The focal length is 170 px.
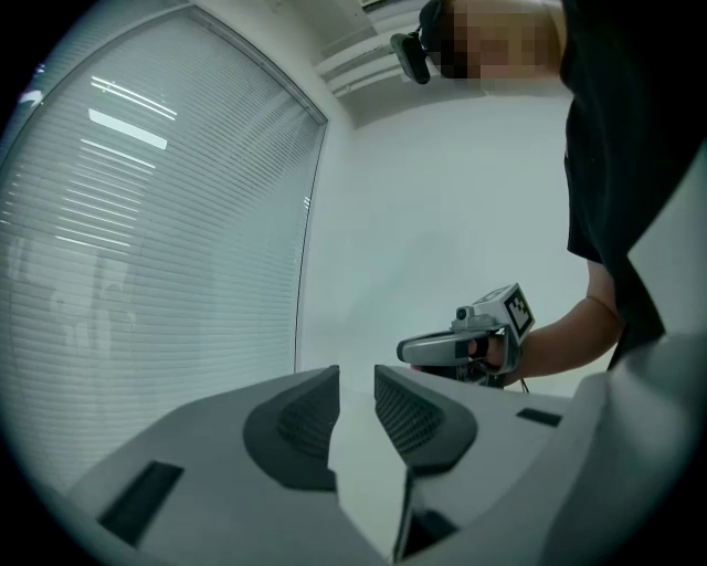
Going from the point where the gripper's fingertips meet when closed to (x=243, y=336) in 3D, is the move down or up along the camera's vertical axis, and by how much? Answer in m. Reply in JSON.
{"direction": "down", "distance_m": 0.135}

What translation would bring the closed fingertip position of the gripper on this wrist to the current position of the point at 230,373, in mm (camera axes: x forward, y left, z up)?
(331, 419, -250)

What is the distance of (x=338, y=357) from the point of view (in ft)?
2.95

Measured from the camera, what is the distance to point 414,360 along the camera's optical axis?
16.0cm

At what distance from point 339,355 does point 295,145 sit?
3.843ft

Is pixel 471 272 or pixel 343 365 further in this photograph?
pixel 343 365

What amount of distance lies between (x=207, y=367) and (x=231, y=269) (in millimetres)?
324

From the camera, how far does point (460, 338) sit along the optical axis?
6.12 inches

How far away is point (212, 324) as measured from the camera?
0.41 meters

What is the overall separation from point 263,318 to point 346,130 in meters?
1.51

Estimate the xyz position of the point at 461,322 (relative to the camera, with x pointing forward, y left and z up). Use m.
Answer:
(0.213, -0.156, -0.058)

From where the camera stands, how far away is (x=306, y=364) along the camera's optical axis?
71.3 centimetres

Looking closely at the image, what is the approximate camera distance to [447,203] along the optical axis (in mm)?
756

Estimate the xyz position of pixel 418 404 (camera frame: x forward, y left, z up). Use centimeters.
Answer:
(6.6, -3.1, -5.8)

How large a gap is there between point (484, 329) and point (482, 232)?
2.406ft

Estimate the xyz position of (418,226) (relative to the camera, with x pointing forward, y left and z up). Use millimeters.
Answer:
(816, -339, 296)

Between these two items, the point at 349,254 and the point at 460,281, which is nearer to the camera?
the point at 460,281

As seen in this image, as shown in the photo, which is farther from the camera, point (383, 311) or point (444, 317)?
point (383, 311)

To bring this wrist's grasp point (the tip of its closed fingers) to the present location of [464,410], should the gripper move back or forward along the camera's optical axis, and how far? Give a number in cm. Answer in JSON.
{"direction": "back", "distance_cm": 6.2}

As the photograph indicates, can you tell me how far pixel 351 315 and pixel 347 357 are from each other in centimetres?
23.7

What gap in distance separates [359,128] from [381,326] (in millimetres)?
1654

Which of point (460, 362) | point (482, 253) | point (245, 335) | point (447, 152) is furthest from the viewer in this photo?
point (447, 152)

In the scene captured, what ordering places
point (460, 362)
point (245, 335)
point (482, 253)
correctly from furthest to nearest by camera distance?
point (482, 253)
point (245, 335)
point (460, 362)

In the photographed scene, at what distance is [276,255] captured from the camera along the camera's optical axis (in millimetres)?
640

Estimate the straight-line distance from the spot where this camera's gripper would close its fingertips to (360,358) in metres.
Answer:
0.81

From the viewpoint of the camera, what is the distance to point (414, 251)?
0.80 metres

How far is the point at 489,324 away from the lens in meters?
0.17
